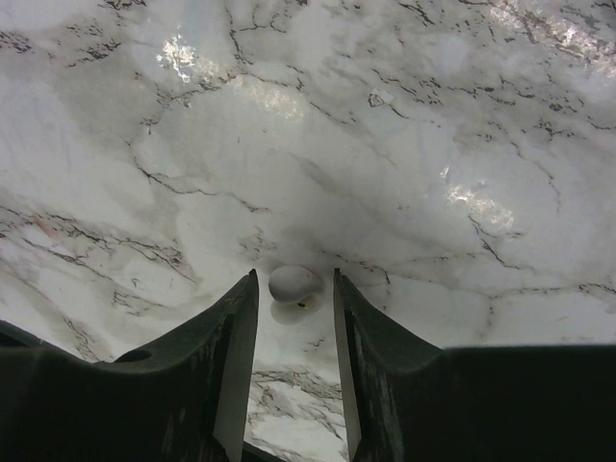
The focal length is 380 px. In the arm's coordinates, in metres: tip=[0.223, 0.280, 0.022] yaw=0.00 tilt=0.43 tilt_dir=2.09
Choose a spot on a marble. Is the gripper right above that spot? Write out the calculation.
Marble: at (418, 146)
Spot straight below the gripper: (299, 273)
Gap right in the picture ≈ 0.040 m
Gap up in the picture ≈ 0.054 m
Picture right, in the arm's axes = (cos(yaw), sin(yaw)) = (cos(0.00), sin(0.00)) = (1.000, 0.000)
Picture up, in the arm's axes = (-sin(yaw), cos(yaw)) = (0.000, 1.000)
Move = gap right * picture right + gap up * picture up = 0.040 * (1.000, 0.000) + 0.054 * (0.000, 1.000) = (0.040, 0.054) m
Goal = tip + move = (0.223, 0.280) + (0.040, 0.054) = (0.263, 0.334) m
Distance to move = sqrt(0.040^2 + 0.054^2) = 0.067 m
Lined up (within 0.02 m)? 0.067 >= 0.02, so no
